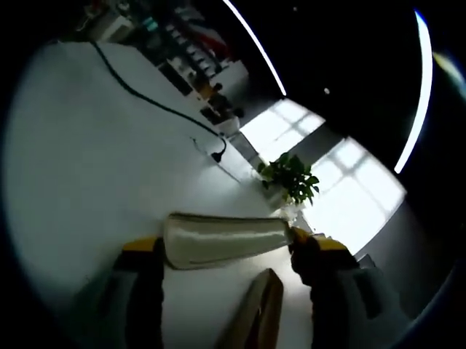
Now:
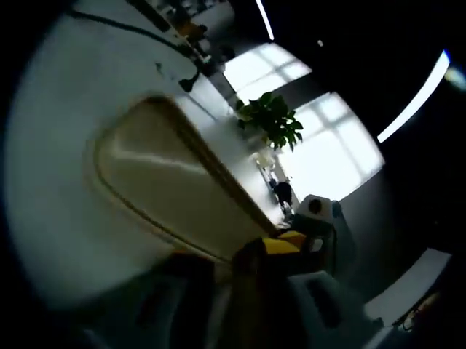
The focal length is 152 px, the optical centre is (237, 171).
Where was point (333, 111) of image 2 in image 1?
[350, 157]
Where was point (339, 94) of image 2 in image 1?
[353, 138]
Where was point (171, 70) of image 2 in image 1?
[204, 144]
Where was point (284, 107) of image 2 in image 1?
[301, 166]
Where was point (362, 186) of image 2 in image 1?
[388, 223]
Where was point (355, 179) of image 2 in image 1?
[380, 219]
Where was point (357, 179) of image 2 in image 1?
[382, 219]
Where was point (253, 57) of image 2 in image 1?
[270, 116]
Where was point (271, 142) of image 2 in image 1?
[292, 199]
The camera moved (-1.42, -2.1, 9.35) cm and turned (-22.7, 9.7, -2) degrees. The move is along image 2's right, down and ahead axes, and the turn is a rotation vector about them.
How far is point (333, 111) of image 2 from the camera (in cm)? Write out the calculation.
In image 1: (350, 157)
Lens distortion: too large to triangulate
Depth: about 230.2 cm
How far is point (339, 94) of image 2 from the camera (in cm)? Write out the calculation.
In image 1: (353, 138)
Lens distortion: too large to triangulate
Depth: about 226.8 cm
